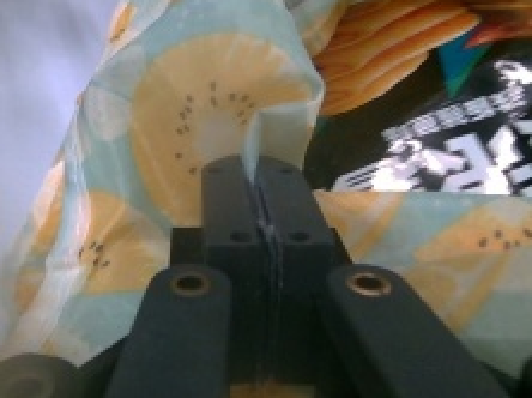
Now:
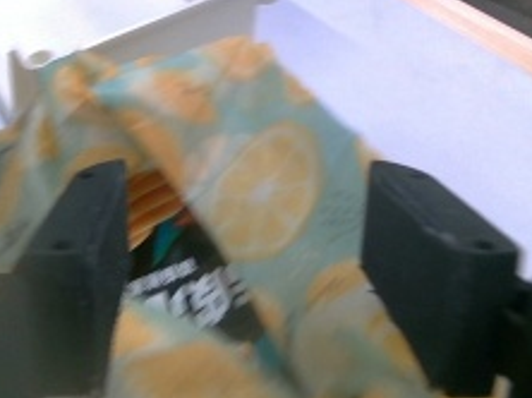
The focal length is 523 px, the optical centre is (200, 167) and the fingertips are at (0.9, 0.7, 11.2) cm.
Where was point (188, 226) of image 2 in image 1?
[499, 40]
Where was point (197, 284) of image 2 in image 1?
out of view
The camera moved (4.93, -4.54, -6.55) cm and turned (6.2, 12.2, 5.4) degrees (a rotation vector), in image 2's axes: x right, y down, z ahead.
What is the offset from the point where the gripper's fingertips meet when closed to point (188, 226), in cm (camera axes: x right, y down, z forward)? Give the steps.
Same point in image 1: (499, 40)
Lens distortion: small
With the camera's turn undone = (499, 40) rotated by (-6.2, -12.2, -5.4) degrees = (352, 87)
Parallax in x = 352 - 188 = 164 px
Pixels from centre = 352 - 200 = 152 px
Depth = (focal length * move right - pixels from centre * move ahead) / parallax = (523 * 4.93 - 152 * (-6.55)) / 164 = (2578.39 - (-995.6)) / 164 = 3573.99 / 164 = 21.8 cm
Right of the camera = (x - centre x) * depth / focal length = (188 - 200) * 21.8 / 523 = -0.5 cm
Down from the camera = (y - centre y) * depth / focal length = (226 - 167) * 21.8 / 523 = 2.5 cm
From the fingertips = (right, down, depth) - fingertips = (-0.5, 2.5, 21.8) - (0.9, 0.7, 11.2) = (-1.4, 1.8, 10.6) cm
Between the fingers? no
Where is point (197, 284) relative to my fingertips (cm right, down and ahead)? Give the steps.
Same point in image 1: out of view, so can't triangulate
Depth ≈ 20.4 cm
Right of the camera = (x - centre x) * depth / focal length = (197 - 200) * 20.4 / 523 = -0.1 cm
Down from the camera = (y - centre y) * depth / focal length = (284 - 167) * 20.4 / 523 = 4.6 cm
From the fingertips = (right, down, depth) - fingertips = (-0.1, 4.6, 20.4) - (0.9, 0.7, 11.2) = (-1.0, 3.9, 9.2) cm
Between the fingers? no
